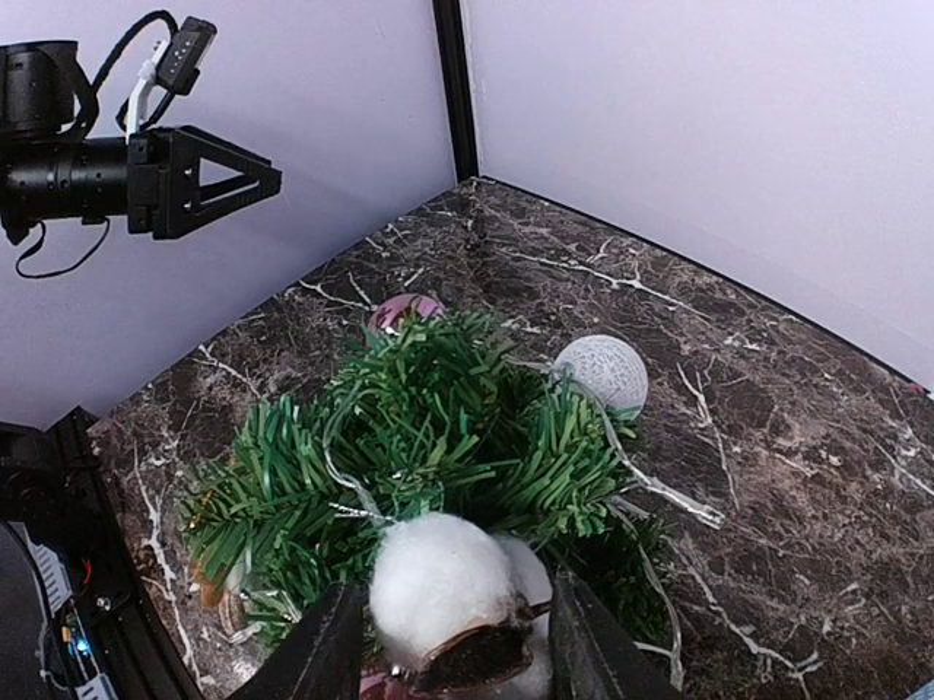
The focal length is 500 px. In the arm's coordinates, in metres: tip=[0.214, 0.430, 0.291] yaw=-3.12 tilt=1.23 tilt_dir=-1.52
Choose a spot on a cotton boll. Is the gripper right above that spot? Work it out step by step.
Cotton boll: at (442, 575)
Where the gripper would land: (455, 605)
Error right in the picture ≈ -0.001 m
Error up in the picture ≈ 0.001 m
Picture right, in the arm's axes = (cos(yaw), sin(yaw)) = (cos(-3.12), sin(-3.12)) = (-1.000, -0.022)
Picture up, in the arm's axes = (-sin(yaw), cos(yaw)) = (0.022, -1.000)
Move = error right × picture right + error up × picture up = -0.001 × (-1.000, -0.022) + 0.001 × (0.022, -1.000) = (0.001, -0.001) m
Target = tip + move = (0.214, 0.430) + (0.001, -0.001) = (0.215, 0.429) m
Length of the move = √(0.001² + (-0.001)²) = 0.001 m
Lined up (within 0.02 m)? 0.001 < 0.02, so yes
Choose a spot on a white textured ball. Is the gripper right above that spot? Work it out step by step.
White textured ball: at (604, 363)
Where the gripper would land: (455, 605)
Error right in the picture ≈ 0.064 m
Error up in the picture ≈ 0.128 m
Picture right, in the arm's axes = (cos(yaw), sin(yaw)) = (cos(-3.12), sin(-3.12)) = (-1.000, -0.022)
Picture up, in the arm's axes = (-sin(yaw), cos(yaw)) = (0.022, -1.000)
Move = error right × picture right + error up × picture up = 0.064 × (-1.000, -0.022) + 0.128 × (0.022, -1.000) = (-0.061, -0.129) m
Target = tip + move = (0.214, 0.430) + (-0.061, -0.129) = (0.153, 0.301) m
Length of the move = √((-0.061)² + (-0.129)²) = 0.143 m
Lined up (within 0.02 m)? 0.143 ≥ 0.02, so no
